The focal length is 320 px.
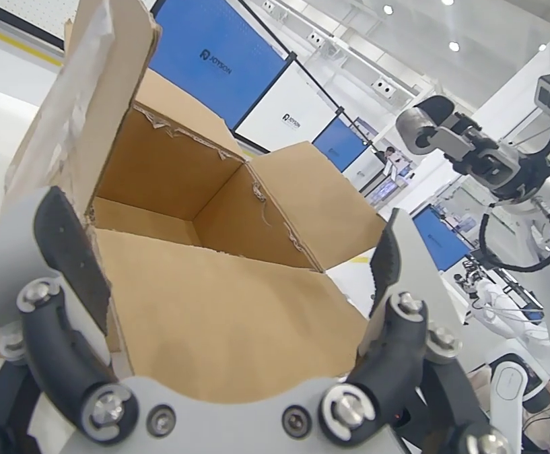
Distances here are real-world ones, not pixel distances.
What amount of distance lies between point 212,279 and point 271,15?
24.347ft

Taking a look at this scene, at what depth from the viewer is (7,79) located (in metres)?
1.414

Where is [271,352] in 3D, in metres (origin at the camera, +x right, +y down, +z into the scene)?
(-0.002, 0.079, 0.211)

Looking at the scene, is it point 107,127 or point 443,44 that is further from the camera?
point 443,44

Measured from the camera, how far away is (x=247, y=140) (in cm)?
385.1

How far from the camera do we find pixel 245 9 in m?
2.538

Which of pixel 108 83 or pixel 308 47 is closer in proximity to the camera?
pixel 108 83

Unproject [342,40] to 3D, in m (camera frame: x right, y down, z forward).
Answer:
(1.397, -3.814, 6.450)

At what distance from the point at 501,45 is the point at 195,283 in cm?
693.4

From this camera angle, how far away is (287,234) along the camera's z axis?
18.10 inches

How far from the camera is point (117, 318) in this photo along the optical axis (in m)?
0.145

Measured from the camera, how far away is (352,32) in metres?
6.442

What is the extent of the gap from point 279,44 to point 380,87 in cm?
422.3

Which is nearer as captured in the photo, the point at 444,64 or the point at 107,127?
the point at 107,127

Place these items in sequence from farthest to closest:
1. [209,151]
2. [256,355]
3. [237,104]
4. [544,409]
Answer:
[237,104] → [544,409] → [209,151] → [256,355]

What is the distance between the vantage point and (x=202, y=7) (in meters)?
2.322

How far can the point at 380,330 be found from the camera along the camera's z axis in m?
0.086

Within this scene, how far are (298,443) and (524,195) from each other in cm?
47.0

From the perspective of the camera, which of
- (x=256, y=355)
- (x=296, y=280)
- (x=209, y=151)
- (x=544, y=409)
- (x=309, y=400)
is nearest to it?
(x=309, y=400)

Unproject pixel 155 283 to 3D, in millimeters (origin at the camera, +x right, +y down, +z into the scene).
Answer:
(-68, 33, 182)

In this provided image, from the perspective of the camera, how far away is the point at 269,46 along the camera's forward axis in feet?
9.797

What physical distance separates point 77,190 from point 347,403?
0.181 meters

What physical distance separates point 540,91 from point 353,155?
4785mm
